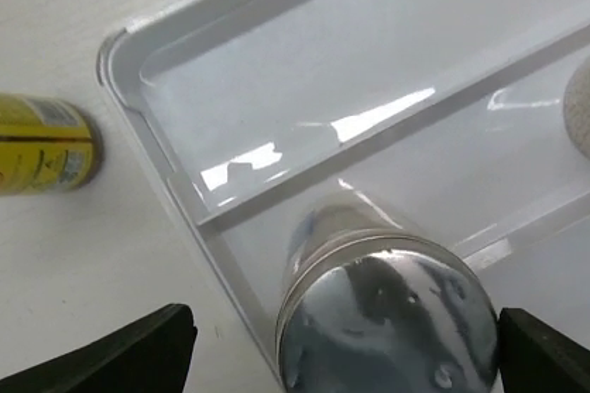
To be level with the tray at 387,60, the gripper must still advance 162 millimeters.
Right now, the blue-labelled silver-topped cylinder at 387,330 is 21 millimeters from the gripper tips.
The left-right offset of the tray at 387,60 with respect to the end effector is 16 millimeters right.
